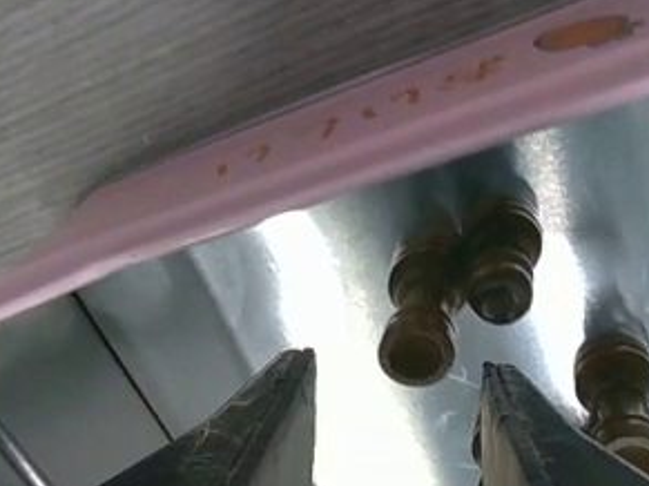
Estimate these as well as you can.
Operator: Based on this photo, what's the distance between the surface at x=424, y=435 and the surface at x=594, y=16?
[A] 10.3 cm
[B] 21.8 cm
Robot: [A]
Operator: is the surface at x=219, y=36 behind the surface at x=92, y=299 depth-wise
[A] Yes
[B] No
Robot: [B]
Operator: What's farther from the viewpoint: the surface at x=594, y=16 or the surface at x=188, y=380?
[A] the surface at x=594, y=16
[B] the surface at x=188, y=380
Robot: [B]
Operator: Depth to the surface at x=192, y=362, please.
[A] 20.1 cm
[B] 43.8 cm
Robot: [A]
Operator: Looking at this photo, what's the depth of the surface at x=424, y=435?
[A] 10.9 cm
[B] 19.8 cm
[C] 36.1 cm
[D] 65.6 cm
Robot: [B]
Operator: What distance is there between the surface at x=192, y=362 and the surface at x=92, y=299?
[A] 5.6 cm
[B] 2.6 cm
[C] 1.2 cm
[D] 12.1 cm
Robot: [B]
